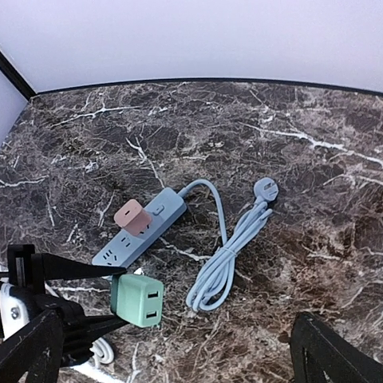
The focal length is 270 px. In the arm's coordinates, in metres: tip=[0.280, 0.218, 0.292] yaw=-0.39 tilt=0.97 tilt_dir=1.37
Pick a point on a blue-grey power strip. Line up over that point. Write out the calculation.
Blue-grey power strip: at (140, 231)
Where the gripper would land: (234, 328)
Offset right in the picture ≈ -0.129 m
Offset up in the picture ≈ 0.146 m
Picture right, in the arm's axes = (cos(yaw), sin(yaw)) = (cos(-0.39), sin(-0.39)) = (0.925, -0.380)
Picture up, in the arm's axes = (-sin(yaw), cos(yaw)) = (0.380, 0.925)
Move = offset right × picture right + offset up × picture up = -0.129 × (0.925, -0.380) + 0.146 × (0.380, 0.925) = (-0.064, 0.184) m
Goal = tip + move = (0.280, 0.218) + (-0.064, 0.184) = (0.216, 0.402) m
Length of the move = √((-0.064)² + 0.184²) = 0.195 m
Lined up to begin with (within 0.02 m)? 0.195 ≥ 0.02, so no
